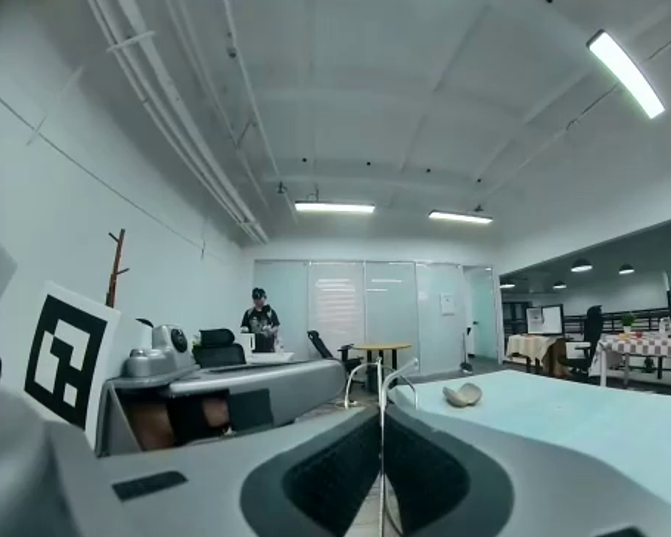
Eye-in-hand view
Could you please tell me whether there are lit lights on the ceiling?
Yes, there are lit lights on the ceiling.

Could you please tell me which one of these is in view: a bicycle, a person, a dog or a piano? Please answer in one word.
Person

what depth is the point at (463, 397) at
0.70 meters

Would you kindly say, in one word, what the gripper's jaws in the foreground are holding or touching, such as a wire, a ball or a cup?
Wire

